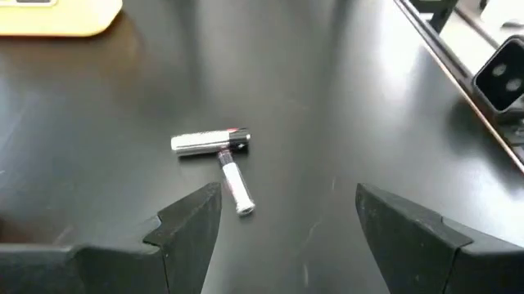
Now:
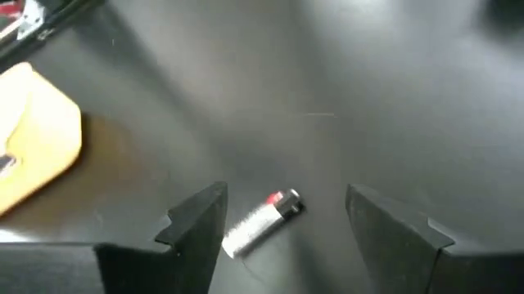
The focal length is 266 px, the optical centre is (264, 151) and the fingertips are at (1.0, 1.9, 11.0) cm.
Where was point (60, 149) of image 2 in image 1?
[92, 19]
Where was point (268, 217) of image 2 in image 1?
[219, 140]
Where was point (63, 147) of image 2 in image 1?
[95, 18]
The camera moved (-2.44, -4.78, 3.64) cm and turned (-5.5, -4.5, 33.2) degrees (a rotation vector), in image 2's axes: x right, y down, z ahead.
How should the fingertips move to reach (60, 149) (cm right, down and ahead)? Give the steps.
Match in image 1: (92, 19)
Lens distortion: small
With the camera's turn undone = (92, 19) rotated by (5.5, 4.5, -33.2) degrees = (65, 106)
Shift in y = 106 - 149 = -43 px
Pixels from centre = 106 - 151 = -45 px
Depth = (focal length * move down - pixels from centre * move ahead) / shift = (266 * (-4.78) - (-45) * 3.64) / (-43) = (-1271.48 - (-163.8)) / (-43) = -1107.68 / (-43) = 25.8 cm
Right of the camera: about -20.0 cm
Down from the camera: about -0.1 cm
Offset = (right, down, depth) - fingertips = (-20.0, -0.1, 25.8) - (1.0, 1.9, 11.0) = (-21.0, -2.0, 14.8) cm
Between the fingers? no
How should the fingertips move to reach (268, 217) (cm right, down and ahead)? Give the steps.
Match in image 1: (219, 140)
Lens distortion: small
With the camera's turn undone = (219, 140) rotated by (5.5, 4.5, -33.2) degrees = (233, 136)
Shift in y = 136 - 217 = -81 px
Pixels from centre = 136 - 151 = -15 px
Depth = (focal length * move down - pixels from centre * move ahead) / shift = (266 * (-4.78) - (-15) * 3.64) / (-81) = (-1271.48 - (-54.6)) / (-81) = -1216.88 / (-81) = 15.0 cm
Right of the camera = (x - centre x) * depth / focal length = (268 - 264) * 15.0 / 266 = 0.2 cm
Down from the camera = (y - centre y) * depth / focal length = (217 - 151) * 15.0 / 266 = 3.7 cm
Offset = (right, down, depth) - fingertips = (0.2, 3.7, 15.0) - (1.0, 1.9, 11.0) = (-0.8, 1.8, 4.0) cm
Between the fingers? no
